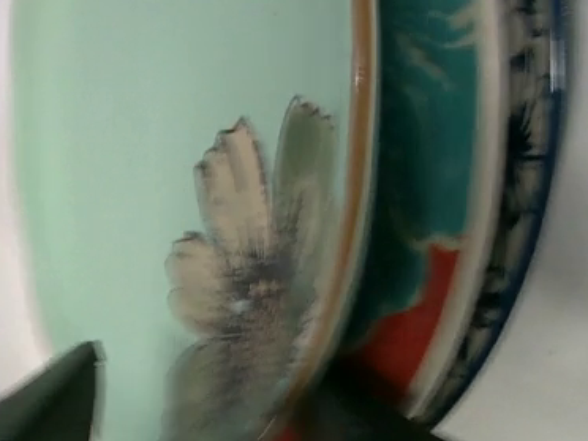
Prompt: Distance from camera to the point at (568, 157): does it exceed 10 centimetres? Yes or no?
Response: yes

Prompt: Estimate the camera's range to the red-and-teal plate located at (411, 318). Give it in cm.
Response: Looks like 11.9 centimetres.

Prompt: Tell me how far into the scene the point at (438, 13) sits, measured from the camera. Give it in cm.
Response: The depth is 11.5 centimetres.

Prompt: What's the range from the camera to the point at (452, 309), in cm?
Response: It's roughly 11.5 centimetres from the lens.

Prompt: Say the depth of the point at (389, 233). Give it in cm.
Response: Depth: 12.4 centimetres.

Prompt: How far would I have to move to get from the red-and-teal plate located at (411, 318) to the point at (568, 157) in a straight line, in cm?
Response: My estimate is 7.8 centimetres.

